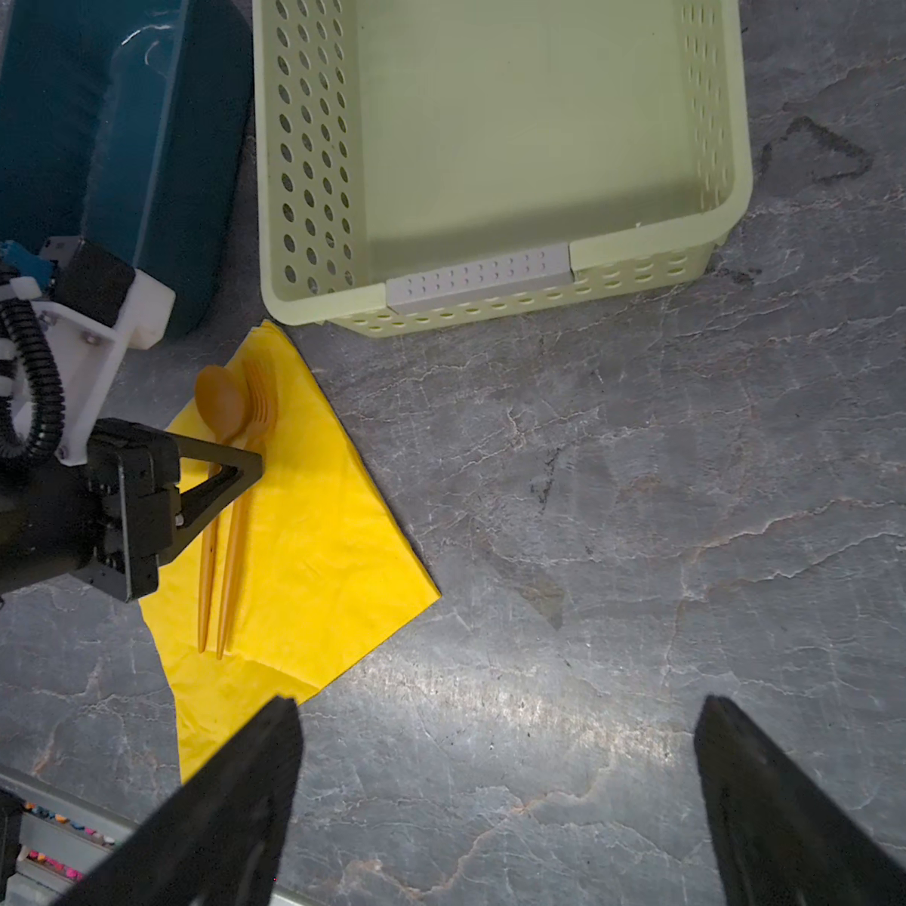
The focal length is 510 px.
Getting the fingertips onto the pale green perforated basket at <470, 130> requires moving 1.0 centimeters left, 10.4 centimeters up and 28.0 centimeters forward.
The horizontal offset in the image from the tool tip to the spoon at <219, 391> is 17.5 centimeters left.
Only counting the approach direction, the spoon at <219, 391> is forward of the fingertip plane by 24.5 centimeters.
